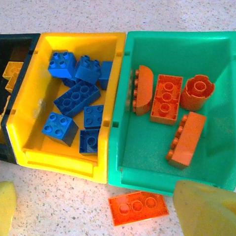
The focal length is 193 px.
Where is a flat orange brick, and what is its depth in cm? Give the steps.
Position in the image: (138, 207)
Edges: (111, 212), (164, 200)
Size in the image = √((164 - 111)² + (212 - 200)²) = 54 px
True size ≈ 6.4 cm
Depth = focal length · true size / size in the image = 193 · 6.4 / 54 = 22.9 cm
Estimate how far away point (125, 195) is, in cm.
23.3
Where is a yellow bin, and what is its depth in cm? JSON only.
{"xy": [81, 37], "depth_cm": 25.0}
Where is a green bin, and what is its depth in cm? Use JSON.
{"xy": [179, 37], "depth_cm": 21.7}
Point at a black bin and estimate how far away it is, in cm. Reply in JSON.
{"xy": [2, 38], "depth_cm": 28.6}
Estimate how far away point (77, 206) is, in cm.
25.1
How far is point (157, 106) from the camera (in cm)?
25.4
